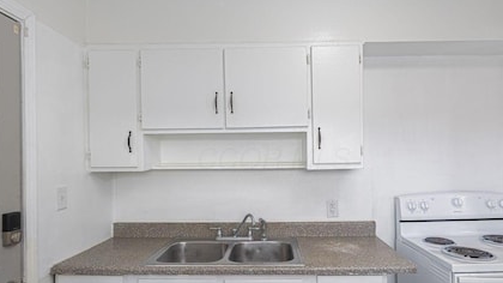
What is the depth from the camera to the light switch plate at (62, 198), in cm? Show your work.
Edge pixels: (62, 186), (62, 210)
Real size parallel to the image plane ≈ 13.1 cm
Size in pixels = 210 - 186 = 24 px
Focal length ≈ 310 px
Distance from the camera = focal length · real size / size in pixels = 310 · 13.1 / 24 = 169.2 cm
